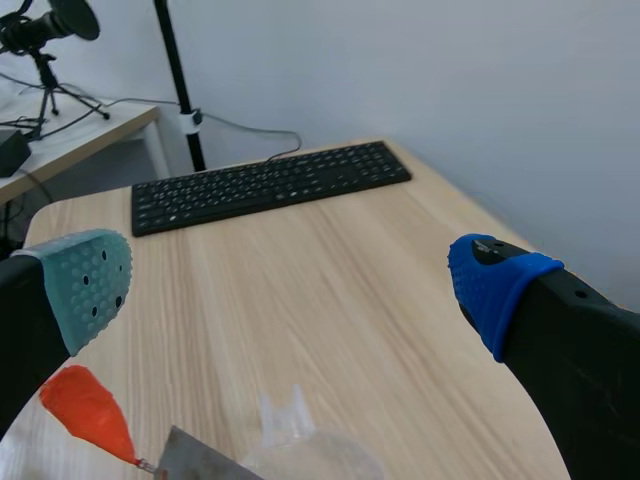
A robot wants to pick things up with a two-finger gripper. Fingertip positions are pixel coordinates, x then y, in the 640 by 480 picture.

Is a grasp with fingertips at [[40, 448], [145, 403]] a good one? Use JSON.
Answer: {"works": true}

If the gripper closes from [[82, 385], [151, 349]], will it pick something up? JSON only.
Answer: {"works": false, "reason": "slips"}

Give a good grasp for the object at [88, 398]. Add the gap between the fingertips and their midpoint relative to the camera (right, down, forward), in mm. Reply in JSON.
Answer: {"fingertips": [[41, 450], [145, 404]], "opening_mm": 42, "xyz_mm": [-99, 82, 167]}

